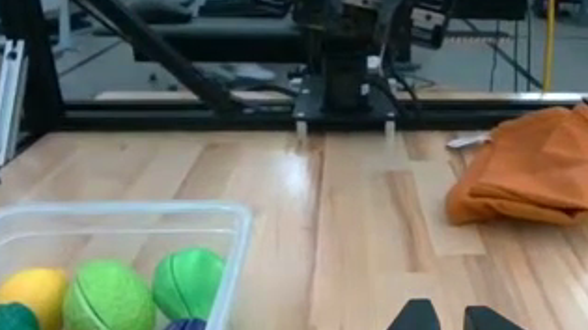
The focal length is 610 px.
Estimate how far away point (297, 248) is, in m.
0.486
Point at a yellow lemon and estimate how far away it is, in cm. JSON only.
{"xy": [36, 286], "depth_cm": 35.5}
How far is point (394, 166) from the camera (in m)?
0.644
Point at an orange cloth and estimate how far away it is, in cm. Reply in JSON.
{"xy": [549, 168], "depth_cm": 58.1}
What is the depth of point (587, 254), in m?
0.489
